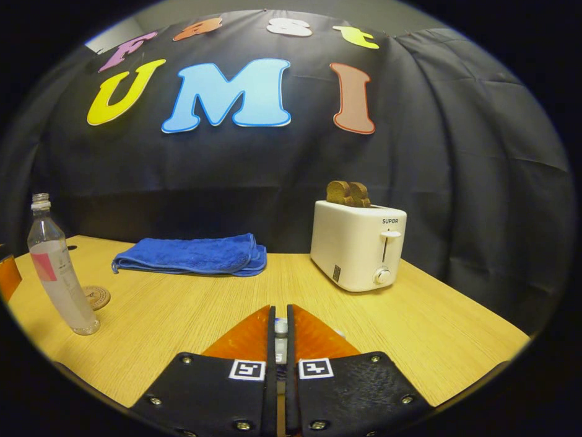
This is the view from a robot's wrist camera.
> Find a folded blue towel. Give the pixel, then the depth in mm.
x=191, y=255, 387 mm
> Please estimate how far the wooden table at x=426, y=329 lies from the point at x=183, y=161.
Just about 632 mm.
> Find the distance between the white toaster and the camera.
296 mm.
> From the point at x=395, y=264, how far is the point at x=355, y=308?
I'd say 115 mm.
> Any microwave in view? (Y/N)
N
